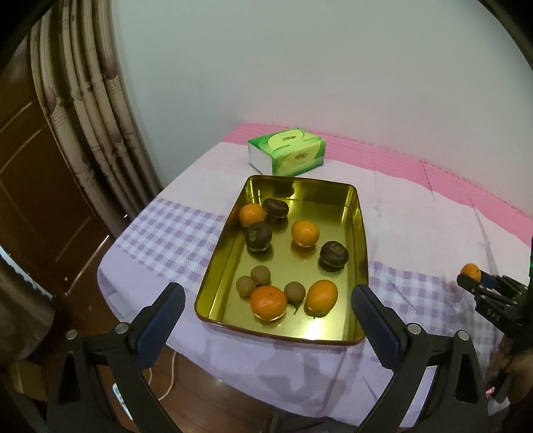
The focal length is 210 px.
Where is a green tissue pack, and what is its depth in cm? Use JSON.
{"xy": [287, 153], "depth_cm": 35.4}
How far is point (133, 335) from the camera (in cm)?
5.8
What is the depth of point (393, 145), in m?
0.46
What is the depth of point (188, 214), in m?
0.35
